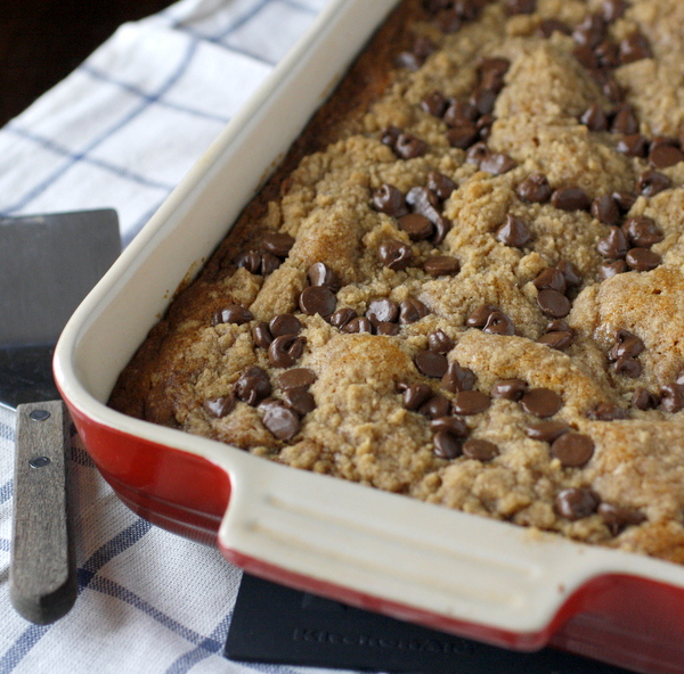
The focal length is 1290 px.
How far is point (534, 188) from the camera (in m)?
0.371
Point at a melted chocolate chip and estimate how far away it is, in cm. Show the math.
Position in the image: (546, 430)
Endpoints: (526, 433), (569, 428)
Apparent size = √((569 − 526)² + (433 − 428)²) = 43 px
Actual size ≈ 1.0 cm
Distance from the camera = focal length × actual size / apparent size = 1290 × 1.0 / 43 = 30.0 cm
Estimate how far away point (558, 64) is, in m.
0.413
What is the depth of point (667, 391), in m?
0.318
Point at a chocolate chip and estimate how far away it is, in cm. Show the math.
Position in the image: (619, 517)
Endpoints: (599, 514), (645, 520)
Apparent size = √((645 − 599)² + (520 − 514)²) = 46 px
Actual size ≈ 1.1 cm
Distance from the camera = focal length × actual size / apparent size = 1290 × 1.1 / 46 = 30.8 cm
